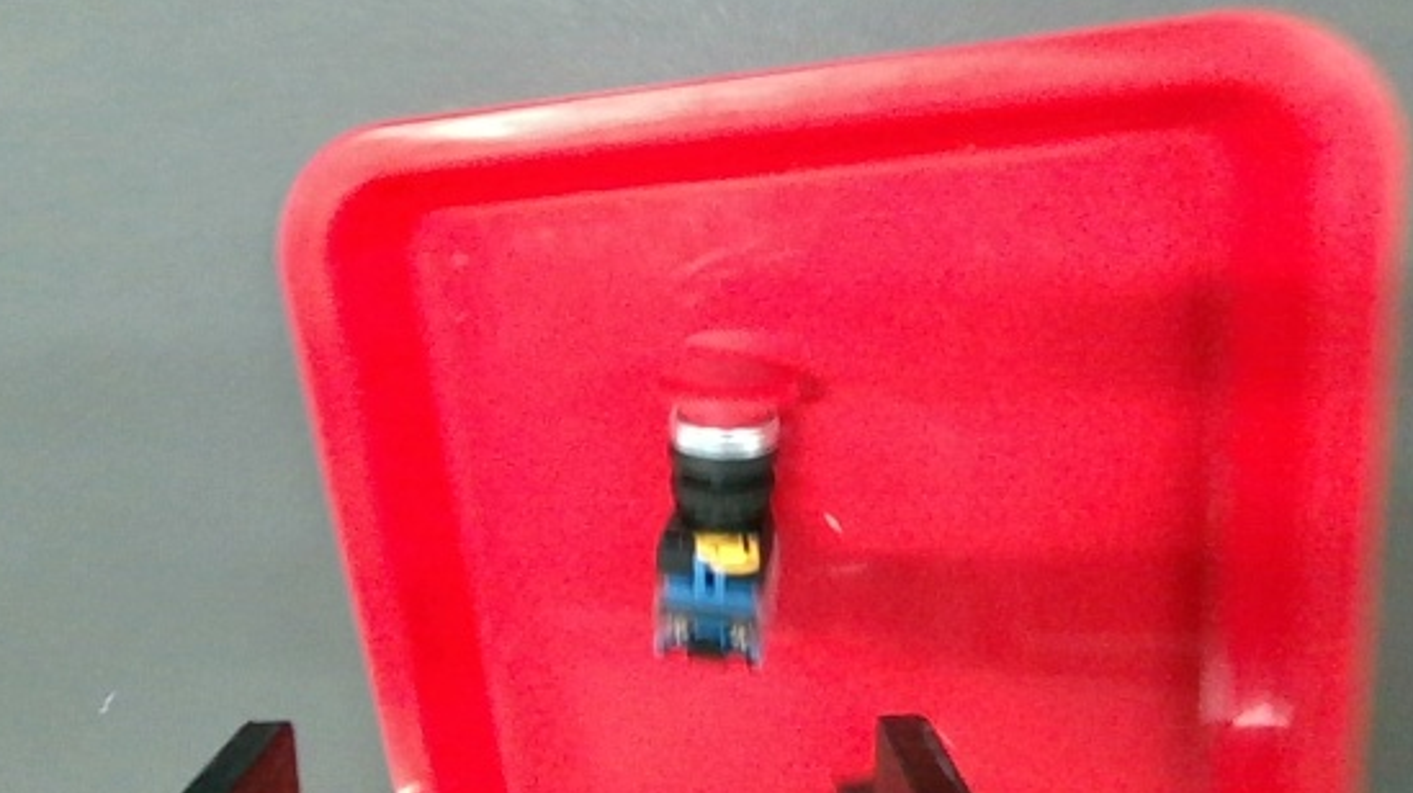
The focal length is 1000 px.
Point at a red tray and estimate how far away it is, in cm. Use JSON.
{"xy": [377, 552], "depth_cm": 29.5}
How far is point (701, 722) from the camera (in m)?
0.314
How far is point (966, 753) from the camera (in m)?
0.296
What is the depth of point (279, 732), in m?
0.147
